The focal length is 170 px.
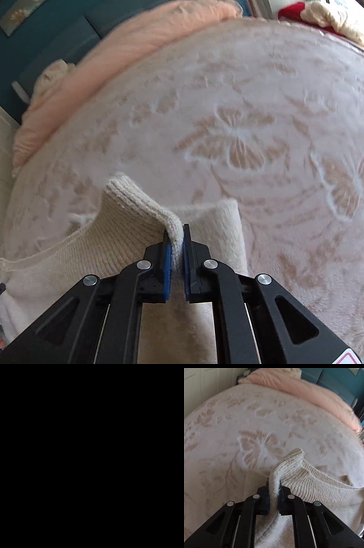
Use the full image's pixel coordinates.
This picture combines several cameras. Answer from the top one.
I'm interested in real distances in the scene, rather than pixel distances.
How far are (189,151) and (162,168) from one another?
1.72 inches

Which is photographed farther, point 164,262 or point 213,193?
point 213,193

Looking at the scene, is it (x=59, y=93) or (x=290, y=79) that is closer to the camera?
(x=290, y=79)

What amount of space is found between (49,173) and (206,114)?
0.491 metres

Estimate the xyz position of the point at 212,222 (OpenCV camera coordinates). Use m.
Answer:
(0.030, 0.039, 0.164)

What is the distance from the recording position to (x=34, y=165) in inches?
22.77

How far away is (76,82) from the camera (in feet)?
2.031

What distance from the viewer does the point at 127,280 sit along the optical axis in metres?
0.063

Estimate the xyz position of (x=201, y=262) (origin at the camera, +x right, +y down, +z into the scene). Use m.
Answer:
(0.010, 0.040, 0.080)

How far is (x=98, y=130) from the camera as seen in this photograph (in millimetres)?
409

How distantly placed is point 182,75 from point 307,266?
471mm

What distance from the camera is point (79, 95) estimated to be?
65.1 centimetres

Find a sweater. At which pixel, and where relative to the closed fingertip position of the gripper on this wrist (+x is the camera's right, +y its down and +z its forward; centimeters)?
(220, 227), offset (4.0, 0.1, 3.0)

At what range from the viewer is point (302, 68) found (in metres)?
0.254

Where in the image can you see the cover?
(260, 111)

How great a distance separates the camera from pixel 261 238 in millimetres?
144

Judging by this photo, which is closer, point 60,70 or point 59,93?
point 59,93

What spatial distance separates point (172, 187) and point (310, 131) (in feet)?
0.665

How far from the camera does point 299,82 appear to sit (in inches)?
9.28
